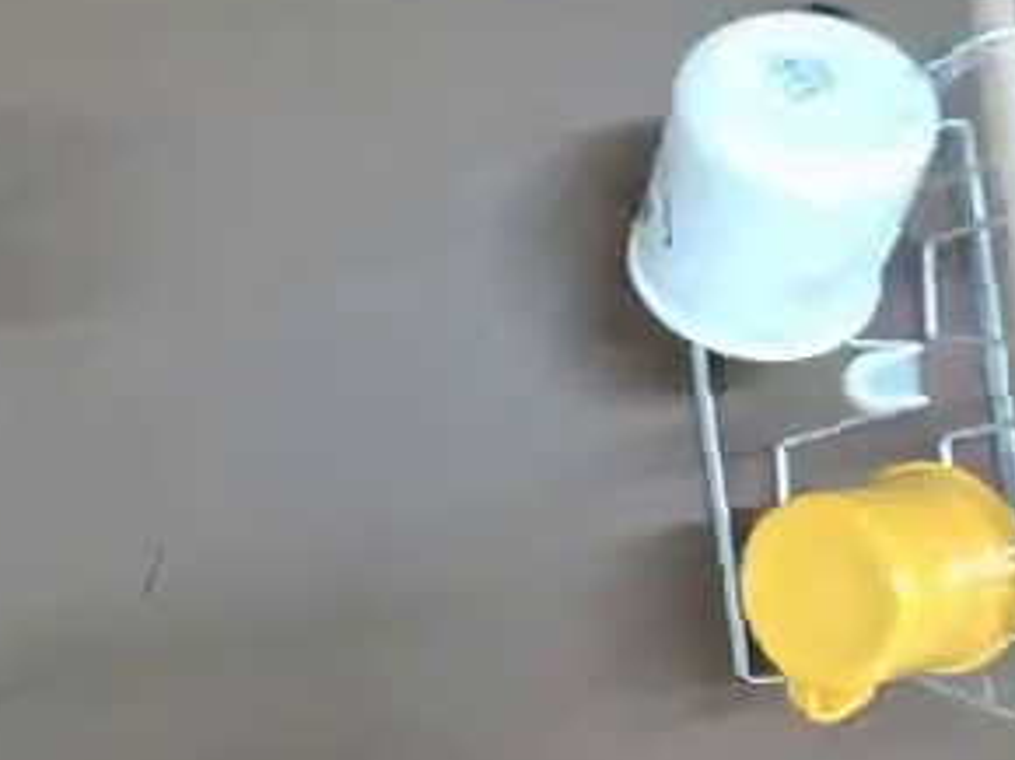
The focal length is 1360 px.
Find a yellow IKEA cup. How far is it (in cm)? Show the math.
Pixel: (876, 583)
Edge pixels: (854, 490), (920, 671)
Size in pixels = √((920 − 854)² + (671 − 490)²) = 193 px
Physical size ≈ 6.3 cm
Distance from the camera = focal length × physical size ÷ size in pixels = 1360 × 6.3 ÷ 193 = 44.4 cm
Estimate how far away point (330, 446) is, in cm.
58.3
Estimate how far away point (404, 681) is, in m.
0.586
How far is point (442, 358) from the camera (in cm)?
58.4
